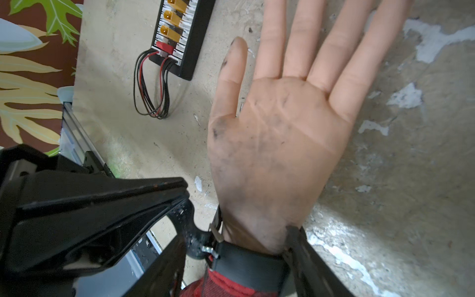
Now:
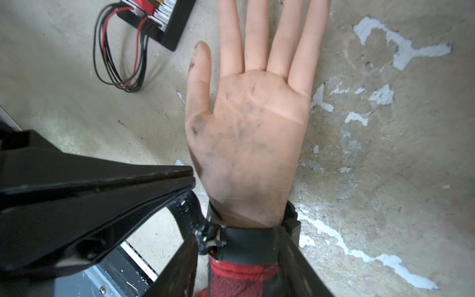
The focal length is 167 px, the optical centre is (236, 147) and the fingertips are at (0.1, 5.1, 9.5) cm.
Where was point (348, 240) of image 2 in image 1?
[376, 277]
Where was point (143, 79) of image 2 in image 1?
[168, 107]
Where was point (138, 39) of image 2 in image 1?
[160, 75]
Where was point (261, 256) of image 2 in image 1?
[255, 280]
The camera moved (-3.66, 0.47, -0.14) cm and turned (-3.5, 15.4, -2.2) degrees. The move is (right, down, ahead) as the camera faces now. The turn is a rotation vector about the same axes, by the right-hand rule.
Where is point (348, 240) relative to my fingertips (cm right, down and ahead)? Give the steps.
Same point in image 1: (376, 277)
Lens distortion: small
Corrected for the turn = (376, 277) rotated by (3.5, -15.4, 2.2) degrees = (305, 247)
Shift in x = 305 - 348 = -43 px
Pixels from centre = 305 - 236 = 69 px
Depth = (focal length × move right - pixels from centre × move ahead) / shift = (167 × (-3.66) - 69 × (-0.14)) / (-43) = (-611.22 - (-9.66)) / (-43) = -601.56 / (-43) = 14.0 cm
Right of the camera ≈ 9.4 cm
Down from the camera ≈ 7.3 cm
Offset = (right, down, depth) - fingertips = (9.4, 7.3, 14.0) - (0.1, 5.1, 9.5) = (9.3, 2.2, 4.5) cm
Is that point where the fingertips would close? no
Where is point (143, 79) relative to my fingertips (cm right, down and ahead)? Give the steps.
Same point in image 1: (168, 107)
Lens distortion: small
Corrected for the turn = (168, 107) rotated by (3.5, -15.4, 2.2) degrees = (108, 84)
Shift in x = 108 - 143 = -35 px
Pixels from centre = 108 - 236 = -128 px
Depth = (focal length × move right - pixels from centre × move ahead) / shift = (167 × (-3.66) - (-128) × (-0.14)) / (-35) = (-611.22 - 17.92) / (-35) = -629.14 / (-35) = 18.0 cm
Right of the camera ≈ -10.0 cm
Down from the camera ≈ -6.9 cm
Offset = (right, down, depth) - fingertips = (-10.0, -6.9, 18.0) - (0.1, 5.1, 9.5) = (-10.1, -12.0, 8.5) cm
Is that point where the fingertips would close? no
